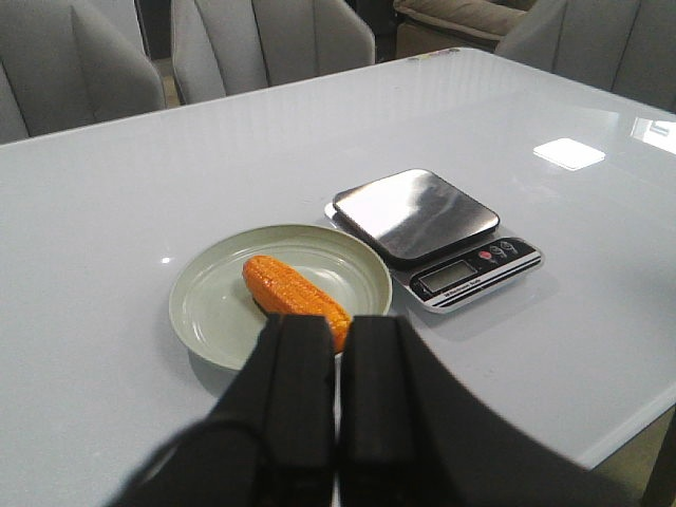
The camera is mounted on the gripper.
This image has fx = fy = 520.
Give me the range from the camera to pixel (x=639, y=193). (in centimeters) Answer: 64.4
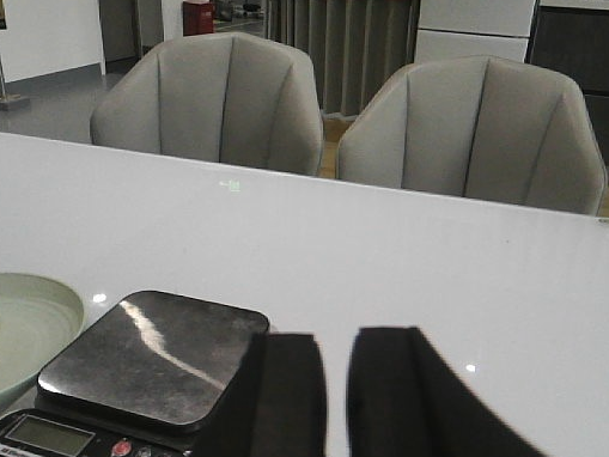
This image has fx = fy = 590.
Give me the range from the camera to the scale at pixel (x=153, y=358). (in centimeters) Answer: 45.6
